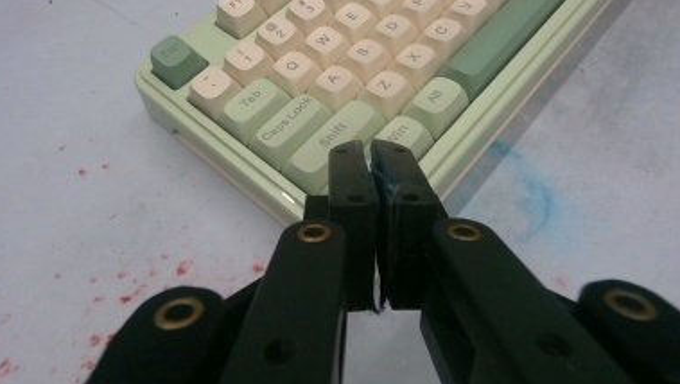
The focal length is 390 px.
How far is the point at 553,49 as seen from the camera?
0.537ft

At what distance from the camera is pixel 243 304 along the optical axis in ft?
0.227

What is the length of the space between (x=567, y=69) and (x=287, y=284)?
0.588 feet

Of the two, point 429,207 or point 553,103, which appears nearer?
point 429,207

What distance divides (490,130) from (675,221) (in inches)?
2.91

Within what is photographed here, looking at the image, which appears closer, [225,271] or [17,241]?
[225,271]

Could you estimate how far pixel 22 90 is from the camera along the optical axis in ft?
0.756

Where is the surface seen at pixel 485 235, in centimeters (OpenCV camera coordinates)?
(2.9, 0.9, 7.6)

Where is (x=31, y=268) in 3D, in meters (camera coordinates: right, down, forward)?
(-0.133, 0.033, 0.168)

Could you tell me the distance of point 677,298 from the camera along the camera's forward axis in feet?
0.417

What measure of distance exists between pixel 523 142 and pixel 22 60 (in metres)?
0.296

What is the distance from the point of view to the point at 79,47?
24.4 centimetres

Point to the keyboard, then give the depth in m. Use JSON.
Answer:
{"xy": [361, 56], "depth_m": 0.160}

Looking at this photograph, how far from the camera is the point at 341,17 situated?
173 mm

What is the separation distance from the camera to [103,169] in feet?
0.626

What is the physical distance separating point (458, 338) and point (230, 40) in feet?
0.537

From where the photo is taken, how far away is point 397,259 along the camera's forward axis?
0.084 m
